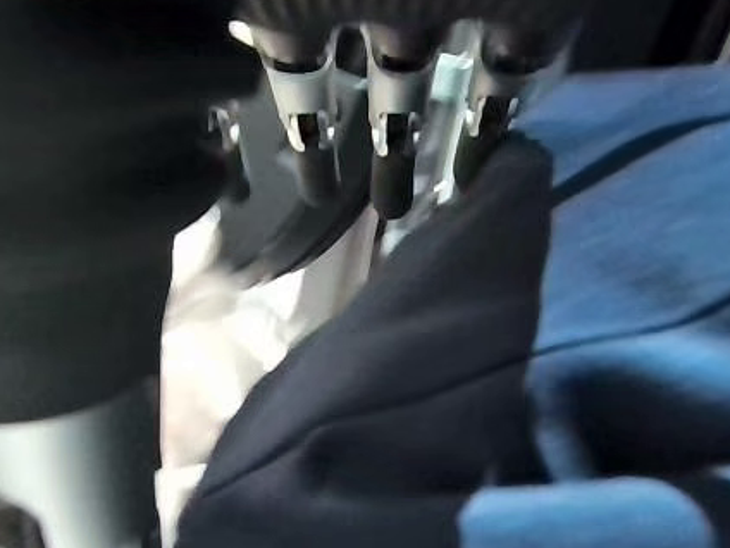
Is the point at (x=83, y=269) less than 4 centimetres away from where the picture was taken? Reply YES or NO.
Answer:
NO
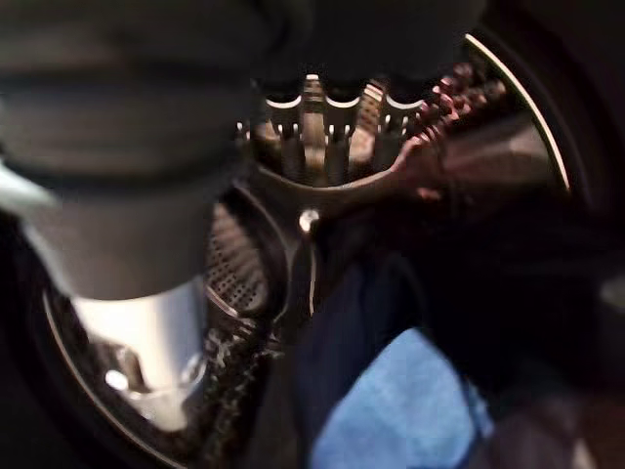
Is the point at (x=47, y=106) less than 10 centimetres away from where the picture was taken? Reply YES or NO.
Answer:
YES
